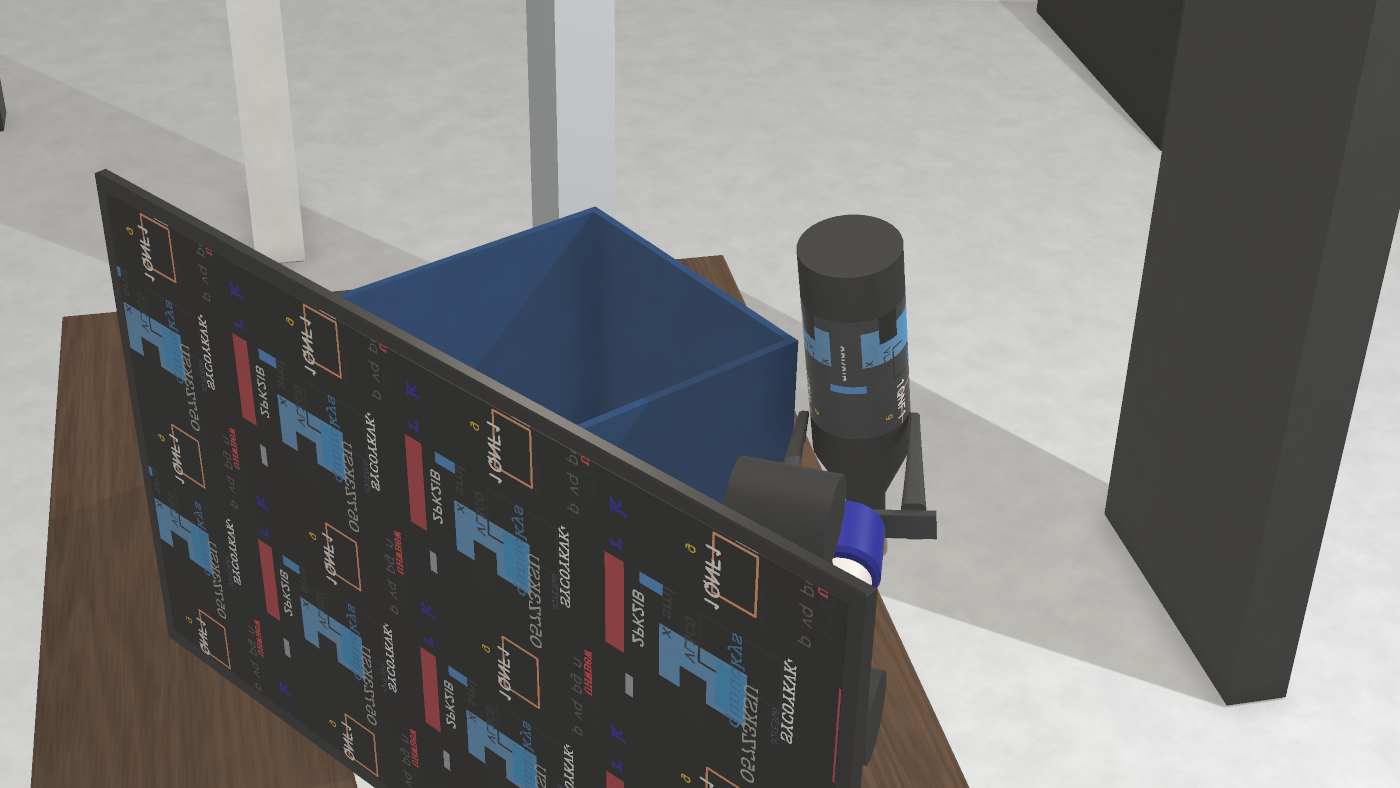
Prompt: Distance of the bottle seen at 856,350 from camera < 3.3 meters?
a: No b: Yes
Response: b

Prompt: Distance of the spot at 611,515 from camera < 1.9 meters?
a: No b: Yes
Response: b

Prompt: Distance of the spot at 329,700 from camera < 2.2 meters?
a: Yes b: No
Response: a

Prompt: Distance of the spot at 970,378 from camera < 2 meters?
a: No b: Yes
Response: a

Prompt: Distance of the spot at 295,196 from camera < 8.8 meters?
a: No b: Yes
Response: b

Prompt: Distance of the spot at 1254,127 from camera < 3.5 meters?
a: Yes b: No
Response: a

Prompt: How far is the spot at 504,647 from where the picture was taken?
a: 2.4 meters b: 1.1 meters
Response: b

